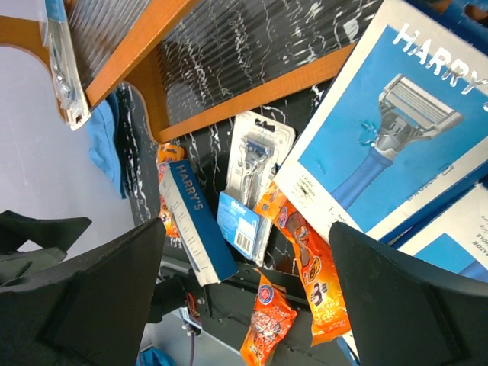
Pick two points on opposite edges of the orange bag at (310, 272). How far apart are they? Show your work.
Physical size ≈ 17.1 cm
Opposite edges: (272, 183), (337, 335)
Size in pixels = √((337 − 272)² + (335 − 183)²) = 165 px
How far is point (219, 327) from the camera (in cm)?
53.8
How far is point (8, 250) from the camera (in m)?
0.39
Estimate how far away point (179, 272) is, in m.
0.62
